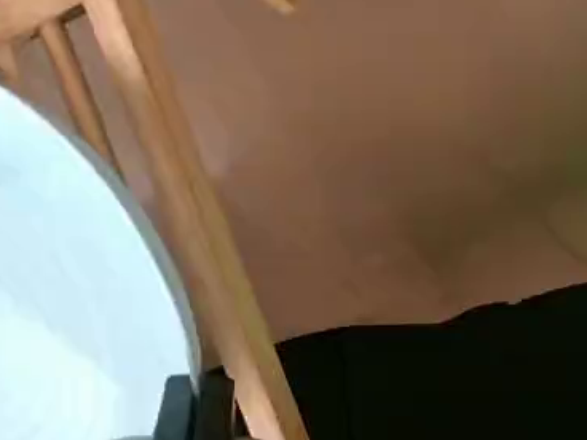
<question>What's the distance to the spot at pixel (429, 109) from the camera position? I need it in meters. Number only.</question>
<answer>0.433</answer>
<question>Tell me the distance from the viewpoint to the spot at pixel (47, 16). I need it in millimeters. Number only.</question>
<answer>179</answer>
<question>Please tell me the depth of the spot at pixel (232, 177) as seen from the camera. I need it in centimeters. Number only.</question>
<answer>48.0</answer>
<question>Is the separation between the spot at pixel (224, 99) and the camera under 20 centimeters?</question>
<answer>No</answer>
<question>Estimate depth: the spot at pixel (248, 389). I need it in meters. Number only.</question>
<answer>0.189</answer>
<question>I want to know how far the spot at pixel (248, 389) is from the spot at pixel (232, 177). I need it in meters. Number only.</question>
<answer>0.305</answer>
